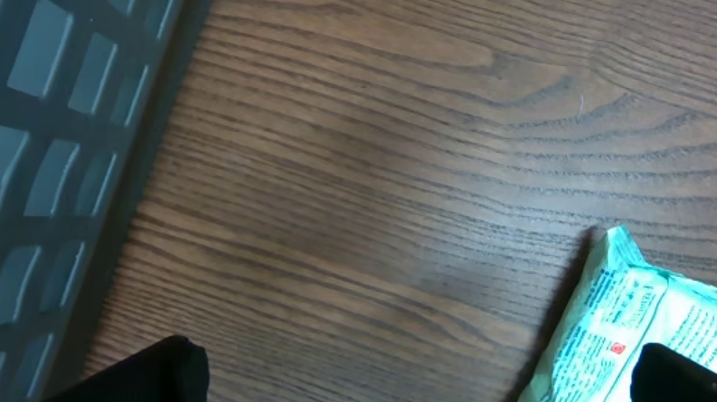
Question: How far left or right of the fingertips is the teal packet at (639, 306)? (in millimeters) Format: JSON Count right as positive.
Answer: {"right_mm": 92}

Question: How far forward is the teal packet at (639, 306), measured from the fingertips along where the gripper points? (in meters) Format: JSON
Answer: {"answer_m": 0.074}

